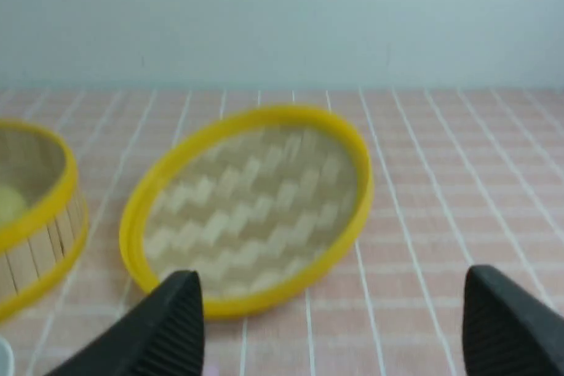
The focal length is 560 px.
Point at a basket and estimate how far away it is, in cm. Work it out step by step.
Pixel: (246, 212)
Opposite edges: (141, 286), (359, 135)
Size in pixels = sqrt((359 - 141)^2 + (286 - 135)^2) = 265 px
True size: about 21.5 cm
Depth = focal length * true size / size in pixels = 560 * 21.5 / 265 = 45.4 cm
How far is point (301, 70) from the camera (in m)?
0.774
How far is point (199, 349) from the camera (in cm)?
11.5
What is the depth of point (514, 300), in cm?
9.8
